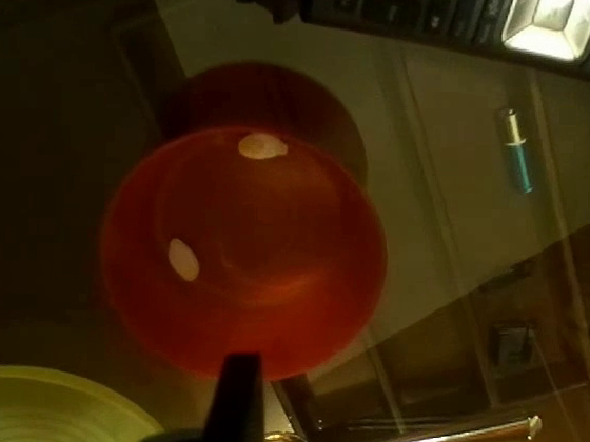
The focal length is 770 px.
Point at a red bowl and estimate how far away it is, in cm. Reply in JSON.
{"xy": [274, 218], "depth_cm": 36.4}
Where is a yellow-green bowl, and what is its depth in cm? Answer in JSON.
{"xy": [12, 418], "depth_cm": 40.8}
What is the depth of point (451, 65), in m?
0.398
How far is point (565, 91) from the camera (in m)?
0.402
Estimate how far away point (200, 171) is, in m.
0.345
